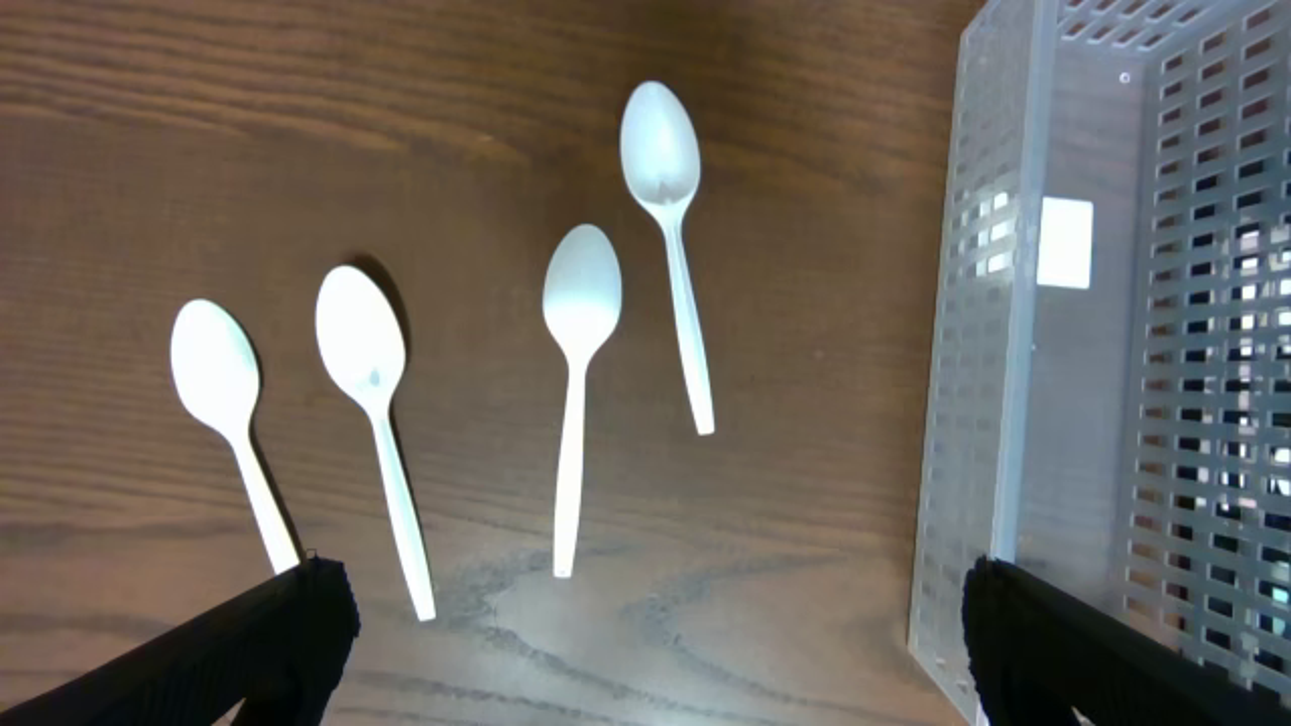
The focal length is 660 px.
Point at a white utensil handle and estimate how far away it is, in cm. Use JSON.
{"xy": [678, 273], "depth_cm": 32.0}
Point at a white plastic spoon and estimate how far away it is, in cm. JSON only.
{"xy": [585, 283], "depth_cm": 31.4}
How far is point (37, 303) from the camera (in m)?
0.303
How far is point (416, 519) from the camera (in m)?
0.310
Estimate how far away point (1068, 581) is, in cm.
32.7
